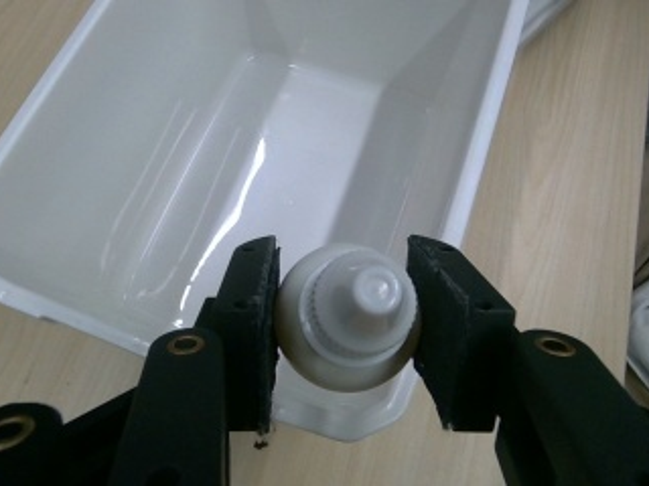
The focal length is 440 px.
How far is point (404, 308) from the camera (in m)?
0.083
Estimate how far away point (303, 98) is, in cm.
32.5
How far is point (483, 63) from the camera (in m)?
0.203
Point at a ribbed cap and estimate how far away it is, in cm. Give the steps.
Pixel: (347, 312)
Endpoints: (362, 252), (362, 365)
Span in pixels = 365 - 252 = 113 px
Real span: about 2.2 cm
Distance = focal length * real span / span in pixels = 440 * 2.2 / 113 = 8.6 cm
